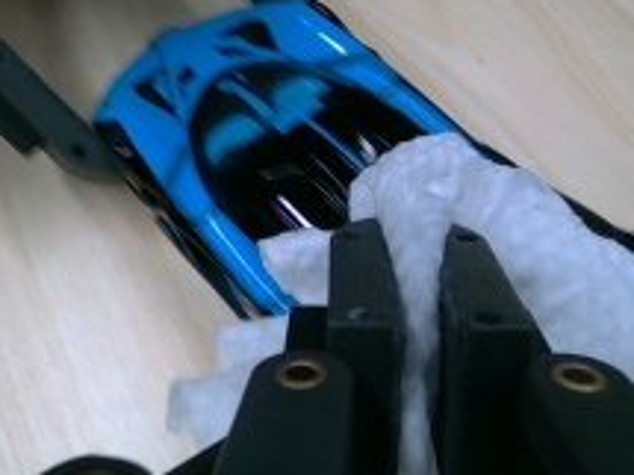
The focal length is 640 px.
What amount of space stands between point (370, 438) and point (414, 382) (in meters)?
0.013

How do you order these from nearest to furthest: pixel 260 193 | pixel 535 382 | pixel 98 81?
pixel 535 382, pixel 260 193, pixel 98 81

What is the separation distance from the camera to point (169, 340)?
0.149m

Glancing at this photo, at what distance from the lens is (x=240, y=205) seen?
0.139 m

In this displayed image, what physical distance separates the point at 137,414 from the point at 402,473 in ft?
0.252

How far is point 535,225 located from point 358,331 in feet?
0.149

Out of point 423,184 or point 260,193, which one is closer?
point 423,184

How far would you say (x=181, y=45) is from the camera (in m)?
0.165

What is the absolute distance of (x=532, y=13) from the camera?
19.3 cm

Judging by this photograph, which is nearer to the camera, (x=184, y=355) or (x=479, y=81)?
(x=184, y=355)

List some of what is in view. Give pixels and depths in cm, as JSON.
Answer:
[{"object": "white wipe", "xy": [582, 299], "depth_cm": 9.7}]

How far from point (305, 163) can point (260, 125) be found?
0.015 m

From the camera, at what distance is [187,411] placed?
0.376 ft

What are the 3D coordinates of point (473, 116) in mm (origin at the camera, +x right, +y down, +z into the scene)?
(43, -33, 175)

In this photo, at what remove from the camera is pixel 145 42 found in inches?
7.76

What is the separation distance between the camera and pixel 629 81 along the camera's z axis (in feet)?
0.583

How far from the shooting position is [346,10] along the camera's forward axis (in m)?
0.199

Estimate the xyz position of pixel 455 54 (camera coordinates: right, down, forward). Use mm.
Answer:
(41, -54, 187)
